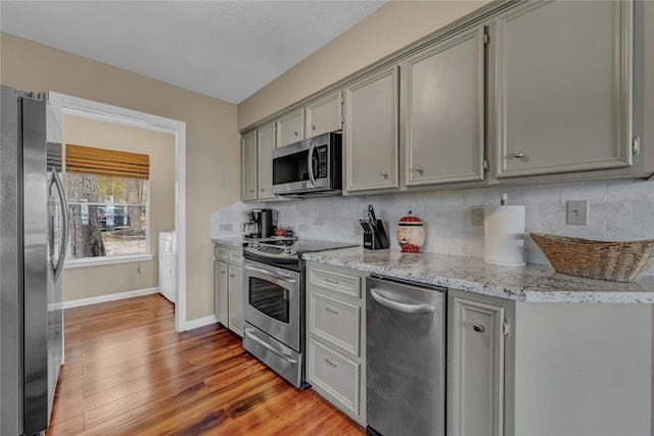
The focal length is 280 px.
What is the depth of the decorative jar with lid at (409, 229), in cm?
186.9
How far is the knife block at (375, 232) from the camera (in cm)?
207.6
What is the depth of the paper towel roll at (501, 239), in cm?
139.6
